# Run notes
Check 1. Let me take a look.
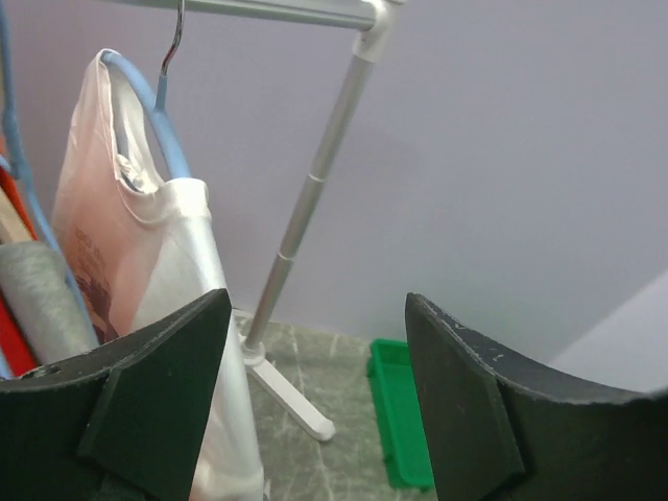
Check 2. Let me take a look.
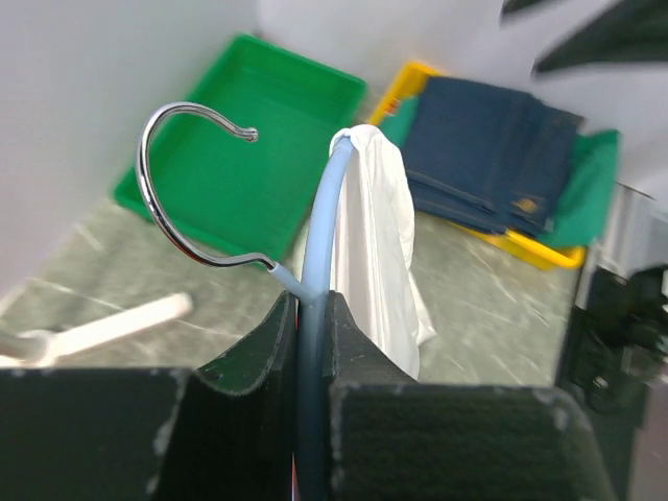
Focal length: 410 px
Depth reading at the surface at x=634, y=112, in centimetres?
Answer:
Roughly 62.2 cm
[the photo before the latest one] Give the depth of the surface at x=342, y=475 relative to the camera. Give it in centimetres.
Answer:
Roughly 60.5 cm
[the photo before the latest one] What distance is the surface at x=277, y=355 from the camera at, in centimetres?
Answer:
Roughly 71.5 cm
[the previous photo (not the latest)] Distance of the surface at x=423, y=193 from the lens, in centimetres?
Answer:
Roughly 61.8 cm
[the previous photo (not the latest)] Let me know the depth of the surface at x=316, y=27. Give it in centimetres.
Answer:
Roughly 46.7 cm
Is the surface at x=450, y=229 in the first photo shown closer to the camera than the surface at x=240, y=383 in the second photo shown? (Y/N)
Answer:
N
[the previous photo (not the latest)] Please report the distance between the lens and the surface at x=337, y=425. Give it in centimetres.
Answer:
Roughly 66.1 cm
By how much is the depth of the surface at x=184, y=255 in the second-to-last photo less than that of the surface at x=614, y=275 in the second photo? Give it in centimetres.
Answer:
44.8 cm
